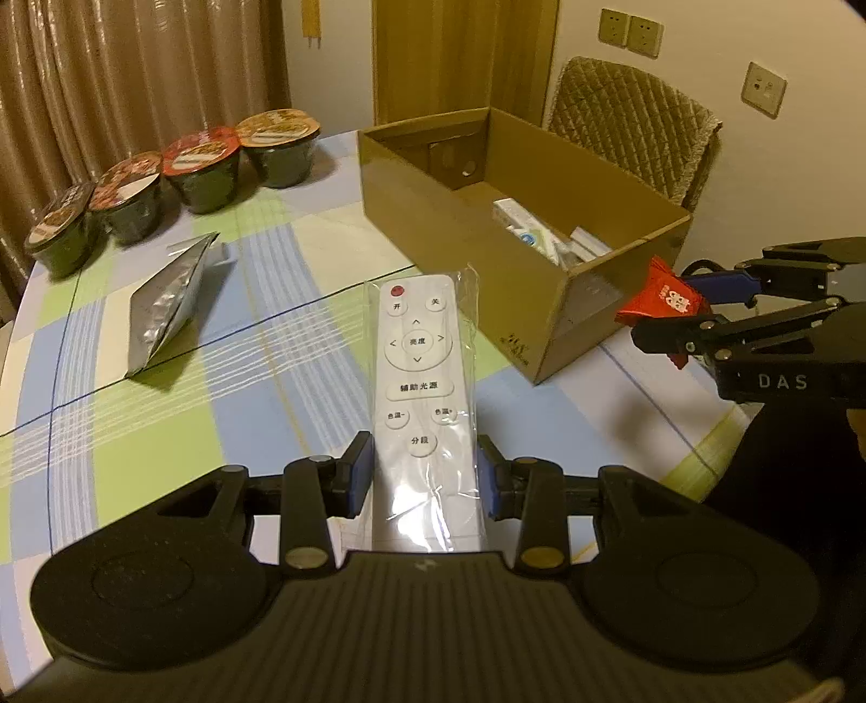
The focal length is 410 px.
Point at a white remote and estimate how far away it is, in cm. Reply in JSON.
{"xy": [425, 489], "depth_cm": 13.9}
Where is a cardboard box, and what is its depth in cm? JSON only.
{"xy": [530, 318], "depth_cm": 31.5}
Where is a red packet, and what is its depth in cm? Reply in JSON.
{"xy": [666, 296], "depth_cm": 19.0}
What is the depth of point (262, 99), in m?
1.242
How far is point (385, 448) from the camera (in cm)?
14.9
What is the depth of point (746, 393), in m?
0.115
